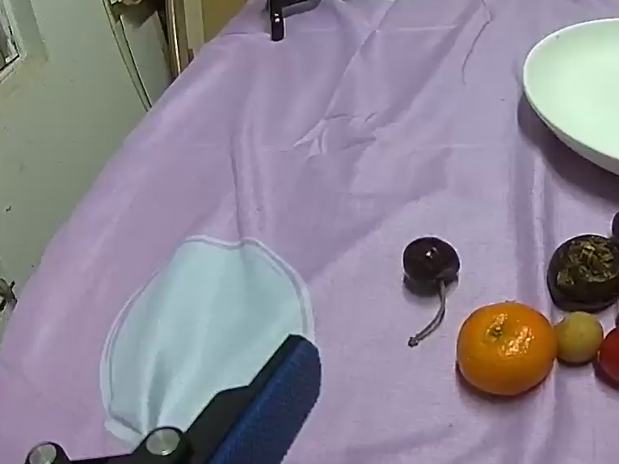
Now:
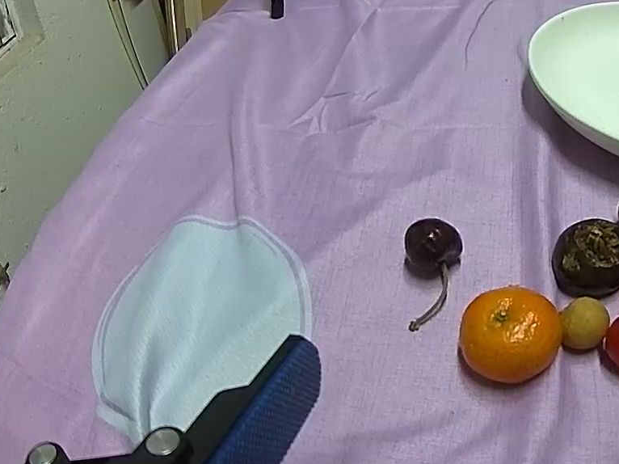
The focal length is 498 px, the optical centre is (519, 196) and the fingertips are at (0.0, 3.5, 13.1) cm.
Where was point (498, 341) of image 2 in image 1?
[494, 354]
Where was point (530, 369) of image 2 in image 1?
[525, 381]
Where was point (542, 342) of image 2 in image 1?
[537, 355]
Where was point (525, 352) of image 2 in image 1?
[521, 365]
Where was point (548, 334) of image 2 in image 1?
[543, 347]
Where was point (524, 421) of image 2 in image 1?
[520, 433]
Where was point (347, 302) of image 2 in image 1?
[348, 320]
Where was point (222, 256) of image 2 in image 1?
[226, 276]
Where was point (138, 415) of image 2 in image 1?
[145, 428]
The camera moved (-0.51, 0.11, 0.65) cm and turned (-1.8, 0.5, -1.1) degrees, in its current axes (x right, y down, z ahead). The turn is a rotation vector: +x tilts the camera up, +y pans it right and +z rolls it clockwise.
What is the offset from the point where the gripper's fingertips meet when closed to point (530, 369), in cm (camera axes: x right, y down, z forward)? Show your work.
Match in image 1: (525, 381)
Lens distortion: small
Corrected for the turn = (525, 381) rotated by (1.8, -0.5, 1.1) degrees = (517, 363)
Parallax in x = 517 − 530 = -13 px
Pixels from centre = 517 − 519 = -2 px
Depth = (focal length × move right − pixels from centre × move ahead) / parallax = (498 × (-0.51) − (-2) × 0.65) / (-13) = (-253.98 − (-1.3)) / (-13) = -252.68 / (-13) = 19.4 cm
Right of the camera ≈ 0.4 cm
Down from the camera ≈ 7.1 cm
From the fingertips = (right, down, depth) − fingertips = (0.4, 7.1, 19.4) − (0.0, 3.5, 13.1) = (0.4, 3.6, 6.3) cm
Would the fingertips close on that exact spot? no
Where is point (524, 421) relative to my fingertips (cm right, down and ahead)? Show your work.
Match in image 1: (520, 433)
Lens distortion: noticeable, but triangulation still works here
Corrected for the turn = (520, 433) rotated by (1.8, -0.5, 1.1) degrees = (511, 414)
Parallax in x = 511 − 524 = -13 px
Pixels from centre = 511 − 519 = -8 px
Depth = (focal length × move right − pixels from centre × move ahead) / parallax = (498 × (-0.51) − (-8) × 0.65) / (-13) = (-253.98 − (-5.2)) / (-13) = -248.78 / (-13) = 19.1 cm
Right of the camera ≈ 0.2 cm
Down from the camera ≈ 9.4 cm
From the fingertips = (right, down, depth) − fingertips = (0.2, 9.4, 19.1) − (0.0, 3.5, 13.1) = (0.2, 5.9, 6.0) cm
Would the fingertips close on that exact spot? no
